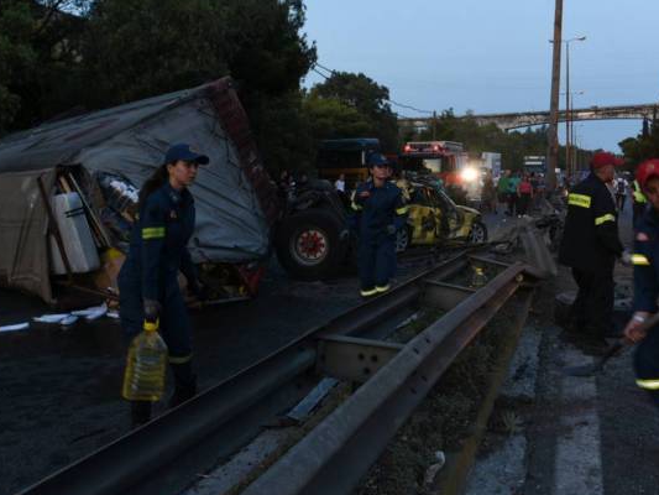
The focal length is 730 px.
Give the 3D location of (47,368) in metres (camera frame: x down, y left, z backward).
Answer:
(1.03, 2.41, -6.30)

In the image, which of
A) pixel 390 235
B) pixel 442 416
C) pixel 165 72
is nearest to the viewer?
pixel 442 416

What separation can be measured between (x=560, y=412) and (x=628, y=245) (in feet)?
37.5

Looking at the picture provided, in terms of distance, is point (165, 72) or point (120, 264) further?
point (165, 72)

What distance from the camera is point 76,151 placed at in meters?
8.32

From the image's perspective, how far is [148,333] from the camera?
13.7ft

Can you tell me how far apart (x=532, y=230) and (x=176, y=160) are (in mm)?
6303

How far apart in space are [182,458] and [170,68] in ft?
46.0

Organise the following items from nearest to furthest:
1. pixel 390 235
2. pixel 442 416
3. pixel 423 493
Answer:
1. pixel 423 493
2. pixel 442 416
3. pixel 390 235

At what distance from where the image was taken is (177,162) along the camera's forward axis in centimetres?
432

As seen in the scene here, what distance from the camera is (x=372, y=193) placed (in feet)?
23.8

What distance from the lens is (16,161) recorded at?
29.5 feet

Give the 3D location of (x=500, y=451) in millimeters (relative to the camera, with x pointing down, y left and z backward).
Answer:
(1094, -918, -3917)

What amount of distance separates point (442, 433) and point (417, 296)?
242 centimetres

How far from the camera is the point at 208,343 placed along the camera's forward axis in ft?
23.0

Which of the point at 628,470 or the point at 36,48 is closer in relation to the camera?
the point at 628,470

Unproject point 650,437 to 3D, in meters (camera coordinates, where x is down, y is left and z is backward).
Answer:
(1.09, -1.84, -4.15)

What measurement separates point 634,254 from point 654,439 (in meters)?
1.07

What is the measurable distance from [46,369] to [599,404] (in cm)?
443

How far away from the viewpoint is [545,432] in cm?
427

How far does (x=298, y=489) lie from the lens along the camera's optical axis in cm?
217

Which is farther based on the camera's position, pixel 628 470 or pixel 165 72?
pixel 165 72

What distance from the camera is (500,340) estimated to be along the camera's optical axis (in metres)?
5.90
